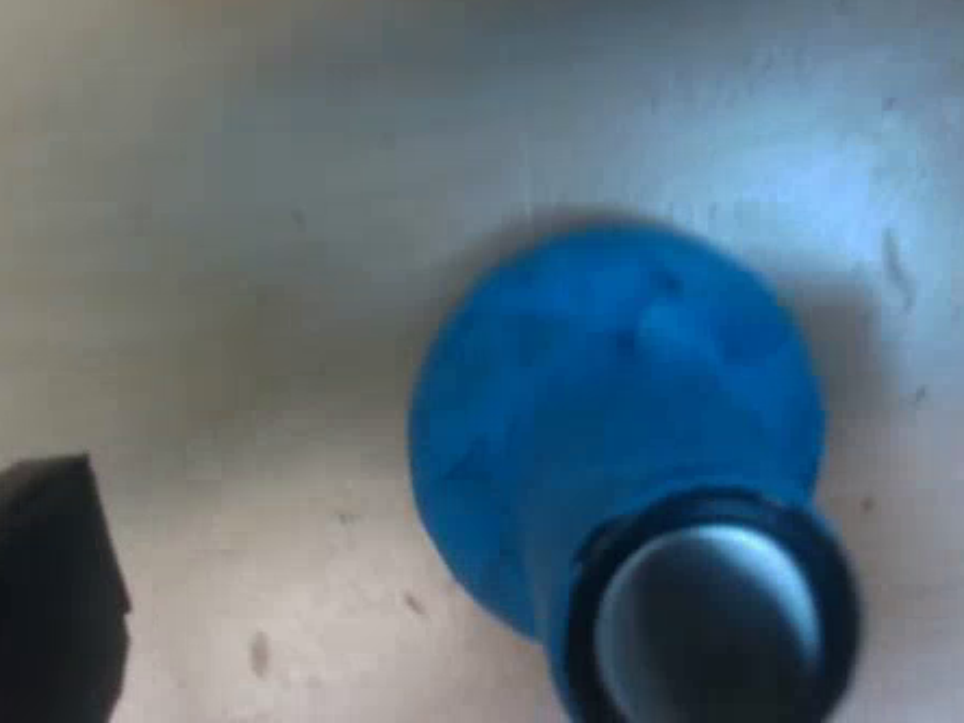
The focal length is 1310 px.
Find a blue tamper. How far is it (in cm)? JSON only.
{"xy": [619, 409], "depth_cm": 12.8}
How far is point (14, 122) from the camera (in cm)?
15.5
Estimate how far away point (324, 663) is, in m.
0.166
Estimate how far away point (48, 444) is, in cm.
16.0
